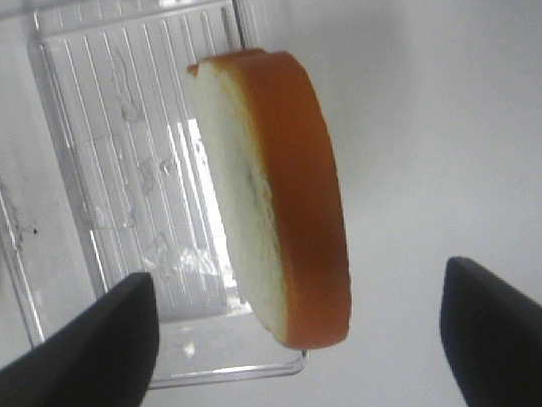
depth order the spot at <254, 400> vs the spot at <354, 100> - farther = spot at <254, 400>
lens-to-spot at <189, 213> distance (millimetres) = 281
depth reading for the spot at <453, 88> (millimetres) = 246
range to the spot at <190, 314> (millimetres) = 298
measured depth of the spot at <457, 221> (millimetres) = 264
